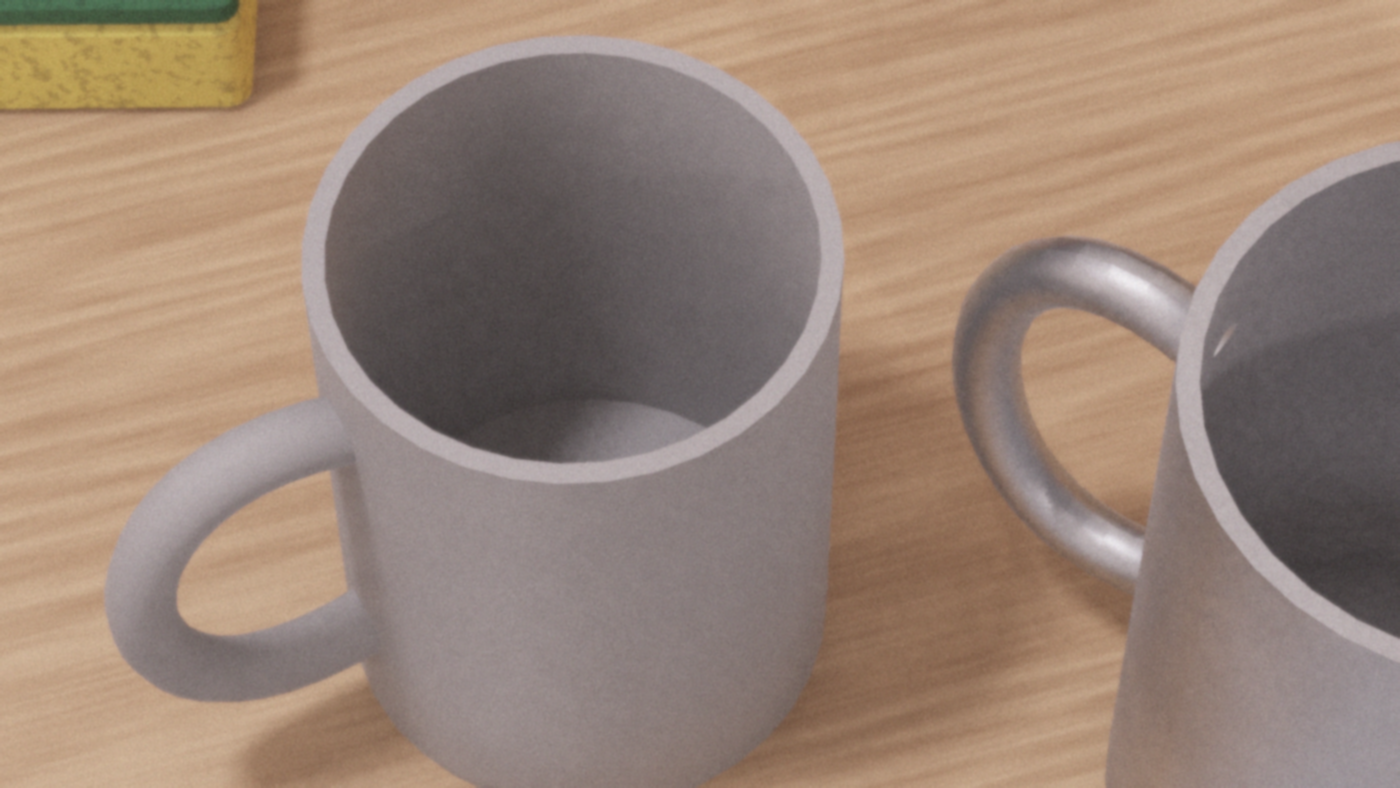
1. Find out if the mug seen at <1285, 458> is farther than 100cm from the camera
Answer yes or no.
no
2. What's the distance between the mug seen at <1285, 458> and pixel <633, 765>? Give it in cm.
10.5cm
3. the depth at pixel <1022, 400>? Give it in cm.
59.3cm
